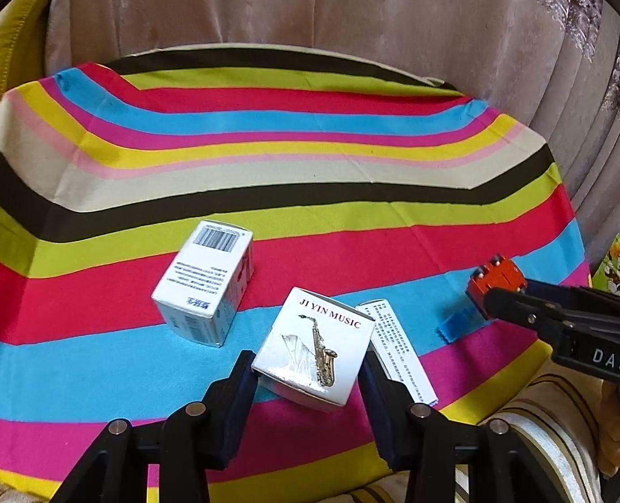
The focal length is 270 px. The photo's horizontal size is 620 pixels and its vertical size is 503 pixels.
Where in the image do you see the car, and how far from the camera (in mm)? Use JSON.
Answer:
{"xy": [496, 279], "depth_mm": 156}

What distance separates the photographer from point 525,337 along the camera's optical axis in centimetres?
20.1

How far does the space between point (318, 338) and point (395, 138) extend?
18.67 inches

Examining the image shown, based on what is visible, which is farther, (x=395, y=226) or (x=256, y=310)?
(x=395, y=226)

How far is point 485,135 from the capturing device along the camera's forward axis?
1.507ft

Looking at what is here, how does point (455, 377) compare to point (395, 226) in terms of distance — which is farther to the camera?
point (395, 226)

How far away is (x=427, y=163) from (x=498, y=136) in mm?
208

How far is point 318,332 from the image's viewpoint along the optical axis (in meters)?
0.107

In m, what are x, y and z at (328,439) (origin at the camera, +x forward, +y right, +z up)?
(0.127, 0.011, -0.104)

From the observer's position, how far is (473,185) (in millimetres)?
407

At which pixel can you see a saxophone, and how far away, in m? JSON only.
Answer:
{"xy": [320, 349], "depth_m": 0.102}

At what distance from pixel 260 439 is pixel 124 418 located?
0.084 meters

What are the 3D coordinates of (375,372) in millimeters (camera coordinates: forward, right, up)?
(93, 24, -44)

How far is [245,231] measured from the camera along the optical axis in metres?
0.174

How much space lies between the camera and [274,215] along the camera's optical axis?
10.08 inches

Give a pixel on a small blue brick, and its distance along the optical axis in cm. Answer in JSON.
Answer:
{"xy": [456, 326], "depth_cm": 19.5}

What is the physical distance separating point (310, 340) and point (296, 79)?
0.518m

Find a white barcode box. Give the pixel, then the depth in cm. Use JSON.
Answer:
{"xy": [204, 283], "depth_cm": 14.2}

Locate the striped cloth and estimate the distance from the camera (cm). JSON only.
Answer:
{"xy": [267, 163], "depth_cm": 32.8}

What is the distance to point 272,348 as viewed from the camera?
0.100m

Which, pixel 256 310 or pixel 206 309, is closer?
pixel 206 309

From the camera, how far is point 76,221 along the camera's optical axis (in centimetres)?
20.6
